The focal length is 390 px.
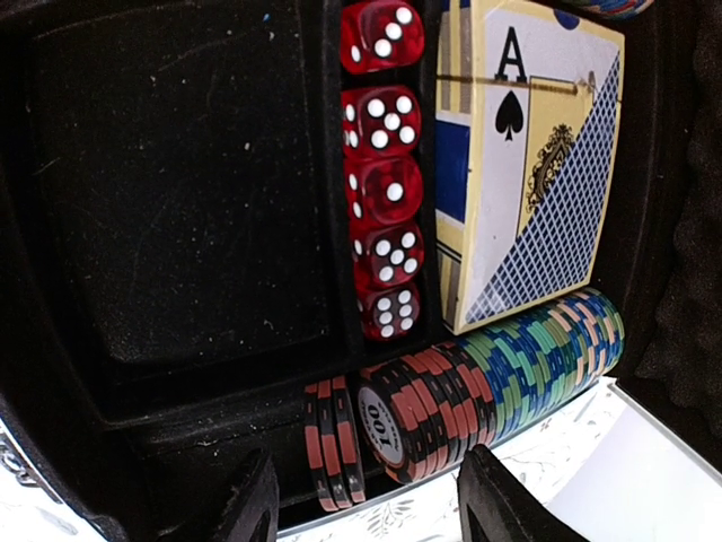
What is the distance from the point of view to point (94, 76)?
0.062 metres

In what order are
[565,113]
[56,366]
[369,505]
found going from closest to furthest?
[56,366]
[565,113]
[369,505]

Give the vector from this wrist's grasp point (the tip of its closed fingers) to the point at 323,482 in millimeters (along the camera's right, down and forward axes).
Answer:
(-11, -1, -11)

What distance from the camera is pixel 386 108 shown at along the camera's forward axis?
78 mm

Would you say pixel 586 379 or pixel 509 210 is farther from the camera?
pixel 586 379

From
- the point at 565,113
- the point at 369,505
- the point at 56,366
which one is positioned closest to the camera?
the point at 56,366

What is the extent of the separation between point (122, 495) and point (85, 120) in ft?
0.315

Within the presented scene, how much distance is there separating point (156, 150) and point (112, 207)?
1.7cm

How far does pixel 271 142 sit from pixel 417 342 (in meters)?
0.068

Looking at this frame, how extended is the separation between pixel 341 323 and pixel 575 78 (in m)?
0.093

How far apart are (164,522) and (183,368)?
0.172 feet

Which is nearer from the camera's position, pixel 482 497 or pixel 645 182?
pixel 482 497

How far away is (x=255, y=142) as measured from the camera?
0.275 feet

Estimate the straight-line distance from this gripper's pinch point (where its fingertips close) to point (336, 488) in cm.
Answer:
1.2

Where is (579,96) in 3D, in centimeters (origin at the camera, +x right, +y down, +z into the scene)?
(6.0, -4.7, 8.7)

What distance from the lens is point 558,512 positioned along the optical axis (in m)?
0.332

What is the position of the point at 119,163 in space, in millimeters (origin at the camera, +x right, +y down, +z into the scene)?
(-54, -24, 72)

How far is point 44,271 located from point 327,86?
75 mm

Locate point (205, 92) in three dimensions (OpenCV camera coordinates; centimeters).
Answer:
(-3.5, -3.9, 7.5)

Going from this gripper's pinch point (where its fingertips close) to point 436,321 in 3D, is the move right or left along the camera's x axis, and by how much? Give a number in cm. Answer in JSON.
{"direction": "right", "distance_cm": 2.0}

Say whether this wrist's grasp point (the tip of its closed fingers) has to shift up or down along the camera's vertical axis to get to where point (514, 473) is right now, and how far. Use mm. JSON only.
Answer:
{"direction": "down", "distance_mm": 91}

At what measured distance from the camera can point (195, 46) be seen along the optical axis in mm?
69

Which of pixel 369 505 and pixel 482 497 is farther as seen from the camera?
pixel 369 505

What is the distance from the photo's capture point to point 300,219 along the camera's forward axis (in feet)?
0.312

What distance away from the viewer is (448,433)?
0.310 feet

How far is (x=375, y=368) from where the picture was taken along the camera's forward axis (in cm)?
10.4

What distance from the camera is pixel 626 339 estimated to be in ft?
0.429
